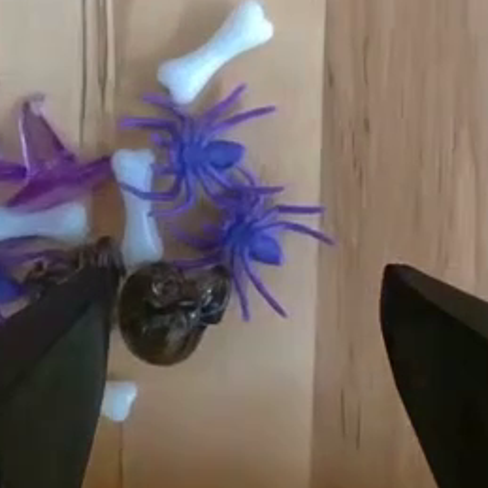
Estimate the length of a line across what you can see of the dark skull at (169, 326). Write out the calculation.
Physical size: about 2.2 cm
Edge pixels: (165, 367), (177, 266)
Size in the image = sqrt((177 - 165)^2 + (367 - 266)^2) = 102 px
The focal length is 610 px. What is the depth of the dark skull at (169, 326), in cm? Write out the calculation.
Distance from the camera = focal length * physical size / size in the image = 610 * 2.2 / 102 = 13.2 cm
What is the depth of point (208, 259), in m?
0.133
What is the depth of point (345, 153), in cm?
13.0
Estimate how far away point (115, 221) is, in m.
0.133
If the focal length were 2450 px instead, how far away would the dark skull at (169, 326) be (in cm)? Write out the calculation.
Distance from the camera = focal length * physical size / size in the image = 2450 * 2.2 / 102 = 52.8 cm
